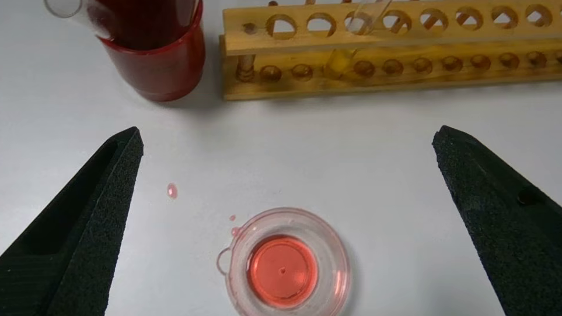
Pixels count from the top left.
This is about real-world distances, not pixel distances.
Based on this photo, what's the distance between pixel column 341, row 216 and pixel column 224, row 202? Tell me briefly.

My estimate is 10.1 centimeters.

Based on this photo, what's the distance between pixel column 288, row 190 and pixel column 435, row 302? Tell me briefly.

My estimate is 15.0 centimeters.

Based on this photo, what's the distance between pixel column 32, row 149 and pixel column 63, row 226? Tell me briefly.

My estimate is 29.0 centimeters.

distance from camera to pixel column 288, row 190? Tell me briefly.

32.9 centimeters.

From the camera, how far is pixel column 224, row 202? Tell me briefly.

Roughly 31.9 centimeters from the viewpoint.

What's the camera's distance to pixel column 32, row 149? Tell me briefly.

Somewhere near 31.3 centimeters.

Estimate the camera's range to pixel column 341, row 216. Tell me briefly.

It's 32.8 centimeters away.

